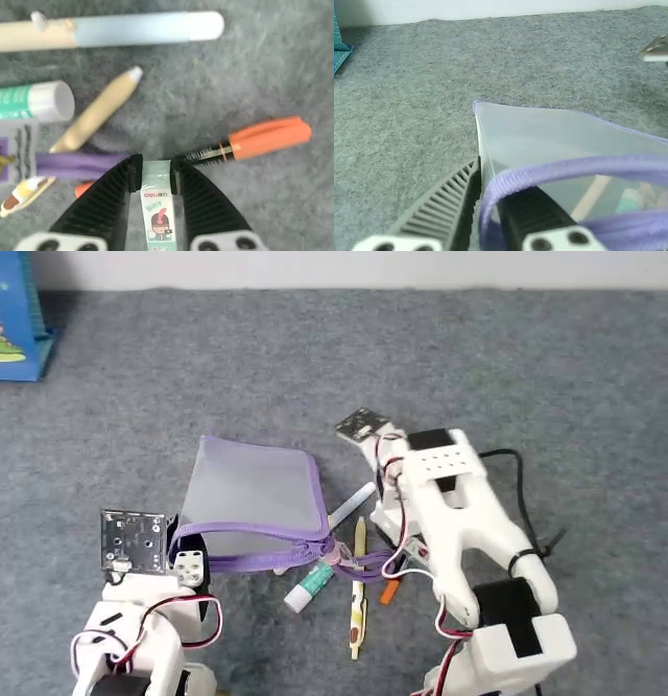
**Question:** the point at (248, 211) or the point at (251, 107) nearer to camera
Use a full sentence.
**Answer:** Between the point at (248, 211) and the point at (251, 107), the one closer to the camera is the point at (251, 107).

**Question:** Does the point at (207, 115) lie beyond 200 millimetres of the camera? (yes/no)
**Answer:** No

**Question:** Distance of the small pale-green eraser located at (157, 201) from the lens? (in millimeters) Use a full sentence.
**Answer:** From where the picture was taken, the small pale-green eraser located at (157, 201) is about 128 millimetres away.

